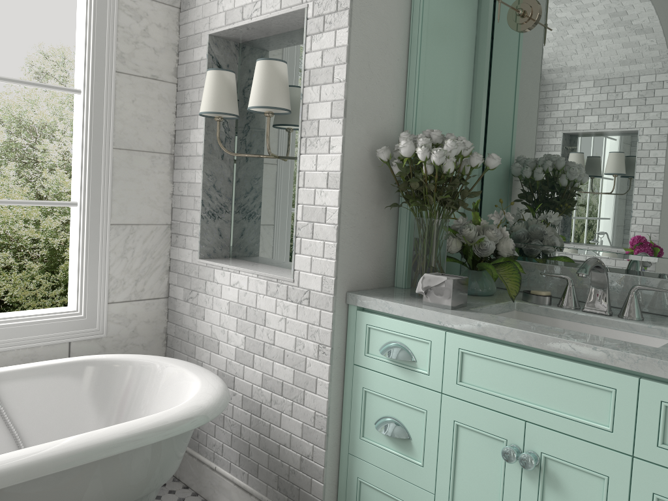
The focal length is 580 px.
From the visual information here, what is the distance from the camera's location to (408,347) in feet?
6.72

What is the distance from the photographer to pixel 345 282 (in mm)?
2235

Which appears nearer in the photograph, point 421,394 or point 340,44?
point 421,394

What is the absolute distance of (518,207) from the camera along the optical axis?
2.52 metres

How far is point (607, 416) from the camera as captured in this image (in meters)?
1.57

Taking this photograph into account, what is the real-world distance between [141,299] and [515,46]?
216cm

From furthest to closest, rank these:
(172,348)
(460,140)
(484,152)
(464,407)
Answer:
(172,348) > (484,152) > (460,140) > (464,407)

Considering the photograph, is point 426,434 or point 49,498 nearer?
point 49,498

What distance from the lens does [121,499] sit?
6.07ft

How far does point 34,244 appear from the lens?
7.34 meters

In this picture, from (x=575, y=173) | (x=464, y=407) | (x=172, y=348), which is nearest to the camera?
(x=464, y=407)

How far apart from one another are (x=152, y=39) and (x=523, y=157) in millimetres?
1873

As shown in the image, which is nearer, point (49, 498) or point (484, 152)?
point (49, 498)

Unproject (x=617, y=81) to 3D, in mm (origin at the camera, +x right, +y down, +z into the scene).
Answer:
(1095, -558, 2233)

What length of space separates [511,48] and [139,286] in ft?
6.91

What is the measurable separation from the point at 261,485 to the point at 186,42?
2.14m

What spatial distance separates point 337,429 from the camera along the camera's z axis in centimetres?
227

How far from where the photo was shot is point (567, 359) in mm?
1661

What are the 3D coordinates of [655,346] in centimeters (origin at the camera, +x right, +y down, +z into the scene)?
(107, 40, 193)

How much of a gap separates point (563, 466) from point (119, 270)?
7.01 ft

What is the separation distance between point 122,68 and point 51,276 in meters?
5.62

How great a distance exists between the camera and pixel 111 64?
8.96ft

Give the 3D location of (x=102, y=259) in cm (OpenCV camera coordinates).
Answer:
(-111, 16, 277)
